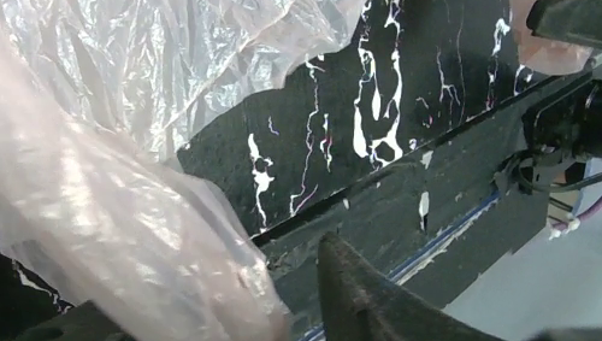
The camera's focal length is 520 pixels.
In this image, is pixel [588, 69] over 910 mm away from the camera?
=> No.
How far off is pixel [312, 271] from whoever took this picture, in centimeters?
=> It's roughly 25.9 cm from the lens.
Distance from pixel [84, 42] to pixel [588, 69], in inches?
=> Around 17.1 in, point to point.
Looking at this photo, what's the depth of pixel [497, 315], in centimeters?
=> Somewhere near 43.5 cm.
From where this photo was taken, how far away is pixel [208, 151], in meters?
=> 0.199 m from the camera.
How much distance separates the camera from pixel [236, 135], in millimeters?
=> Its depth is about 207 mm.
